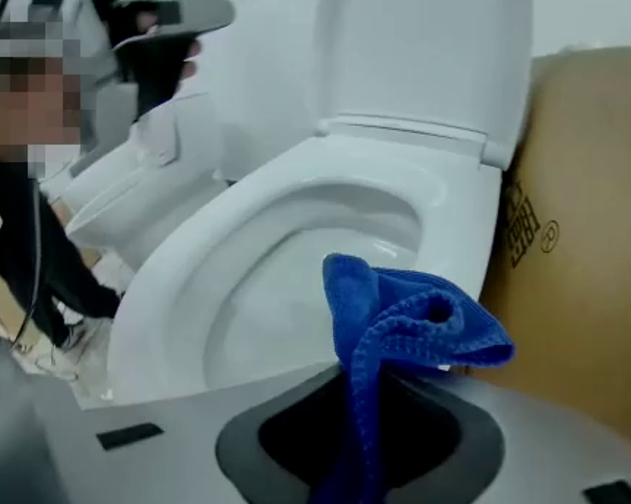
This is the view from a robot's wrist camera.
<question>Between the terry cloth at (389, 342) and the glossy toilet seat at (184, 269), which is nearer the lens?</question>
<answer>The terry cloth.</answer>
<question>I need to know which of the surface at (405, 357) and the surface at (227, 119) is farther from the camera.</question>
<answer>The surface at (227, 119).</answer>
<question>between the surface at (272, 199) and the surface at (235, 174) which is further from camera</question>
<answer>The surface at (235, 174).</answer>
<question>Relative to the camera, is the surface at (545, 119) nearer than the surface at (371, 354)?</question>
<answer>Nope.</answer>
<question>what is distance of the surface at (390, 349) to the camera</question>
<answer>8.9 centimetres.</answer>
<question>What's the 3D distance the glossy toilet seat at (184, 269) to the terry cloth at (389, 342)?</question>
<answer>26.1 centimetres.</answer>
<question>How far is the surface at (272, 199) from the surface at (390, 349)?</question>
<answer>28.3 centimetres.</answer>
